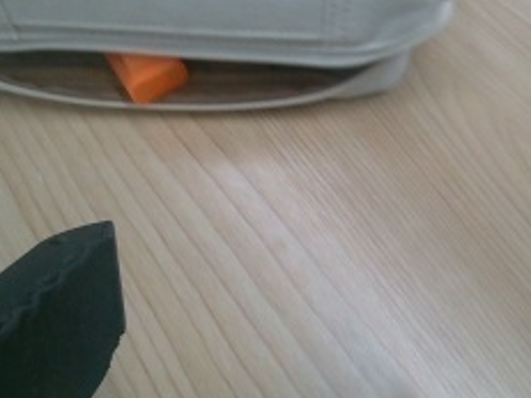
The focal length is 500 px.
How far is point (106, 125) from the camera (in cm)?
20.3
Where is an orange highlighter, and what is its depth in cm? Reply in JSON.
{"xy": [150, 77], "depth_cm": 19.3}
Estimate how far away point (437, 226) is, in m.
0.185
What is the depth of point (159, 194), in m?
0.188
